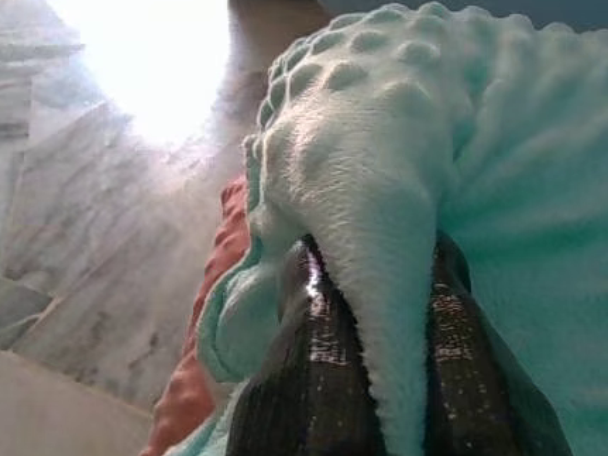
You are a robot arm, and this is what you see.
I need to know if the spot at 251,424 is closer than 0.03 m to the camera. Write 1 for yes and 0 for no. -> 0
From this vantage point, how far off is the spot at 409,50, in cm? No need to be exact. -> Looks like 12 cm.
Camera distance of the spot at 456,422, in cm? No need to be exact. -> Close to 6 cm.
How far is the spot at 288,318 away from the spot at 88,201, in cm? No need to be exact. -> Straight line: 100 cm.
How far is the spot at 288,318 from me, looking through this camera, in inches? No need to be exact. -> It's 3 in away.
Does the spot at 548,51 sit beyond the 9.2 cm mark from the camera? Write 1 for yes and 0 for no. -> 1
